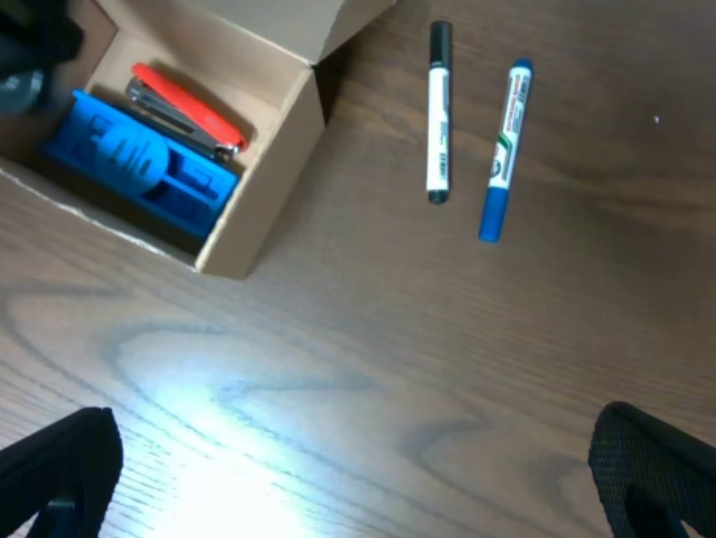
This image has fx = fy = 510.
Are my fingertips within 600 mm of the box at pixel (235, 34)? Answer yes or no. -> yes
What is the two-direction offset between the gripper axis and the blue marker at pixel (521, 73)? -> Just 124 mm to the right and 40 mm up.
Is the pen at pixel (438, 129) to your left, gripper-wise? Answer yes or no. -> no
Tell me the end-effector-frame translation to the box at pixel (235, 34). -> The fingertips will meet the box at pixel (235, 34) after a gripper-frame move of 70 mm to the left, 67 mm up and 255 mm forward.
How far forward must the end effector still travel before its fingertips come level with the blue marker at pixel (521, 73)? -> About 323 mm, forward only.
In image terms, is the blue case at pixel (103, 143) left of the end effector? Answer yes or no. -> yes
